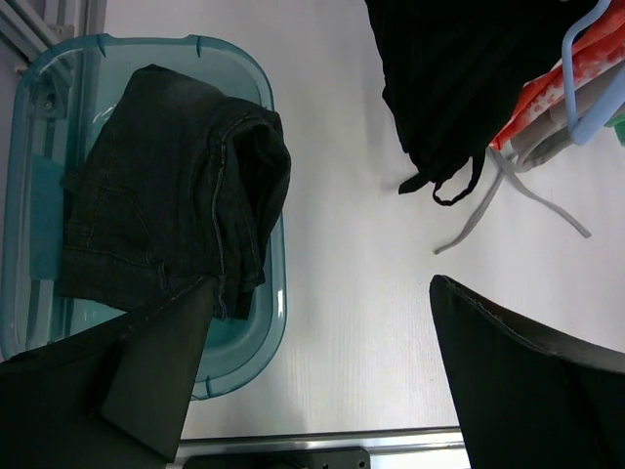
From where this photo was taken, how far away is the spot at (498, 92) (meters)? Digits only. 0.288
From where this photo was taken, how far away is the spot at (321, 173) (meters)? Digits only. 0.477
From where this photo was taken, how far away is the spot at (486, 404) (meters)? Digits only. 0.098
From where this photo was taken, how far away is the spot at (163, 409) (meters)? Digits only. 0.104
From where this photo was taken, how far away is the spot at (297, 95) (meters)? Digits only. 0.491
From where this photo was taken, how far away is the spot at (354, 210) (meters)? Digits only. 0.474
